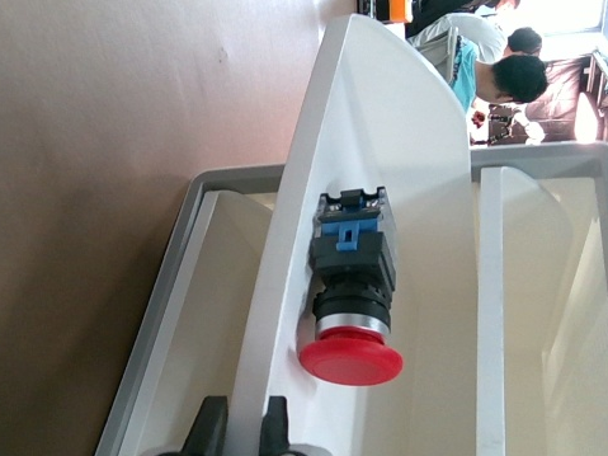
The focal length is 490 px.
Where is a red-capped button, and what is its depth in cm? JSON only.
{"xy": [350, 355], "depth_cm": 17.3}
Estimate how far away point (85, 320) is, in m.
0.287
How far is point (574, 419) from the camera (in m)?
0.388
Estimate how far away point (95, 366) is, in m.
0.295
